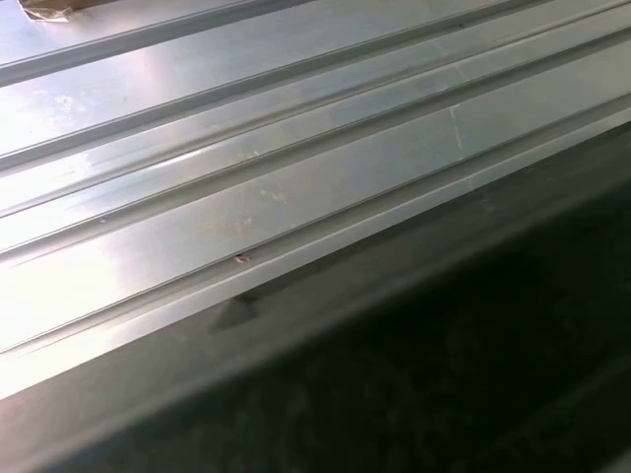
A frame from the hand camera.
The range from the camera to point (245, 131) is 20 cm.
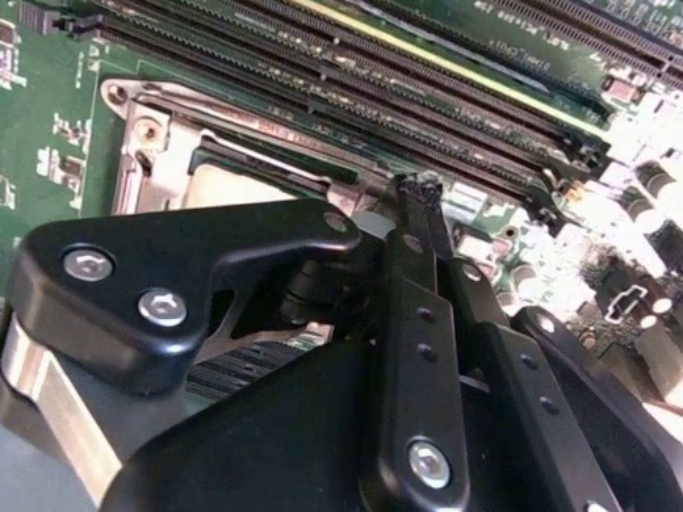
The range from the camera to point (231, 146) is 15 cm.
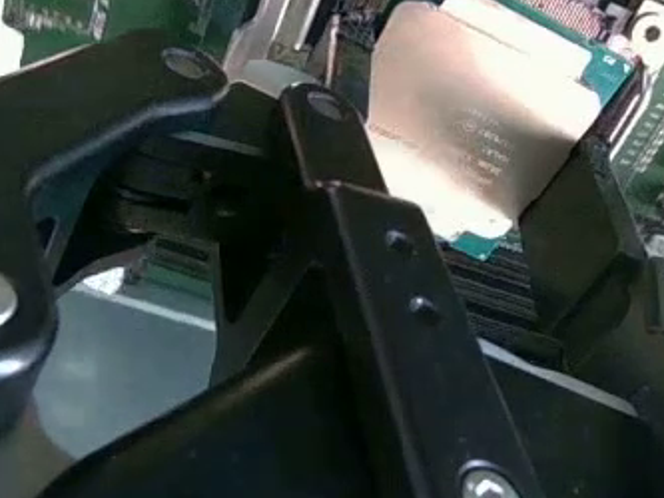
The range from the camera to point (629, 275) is 12 cm.
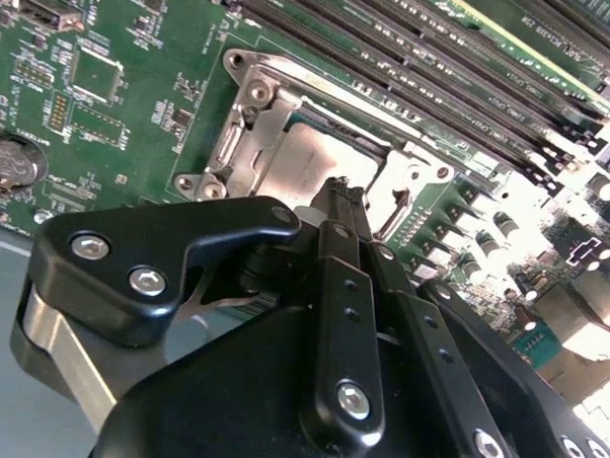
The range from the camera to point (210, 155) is 17 cm.
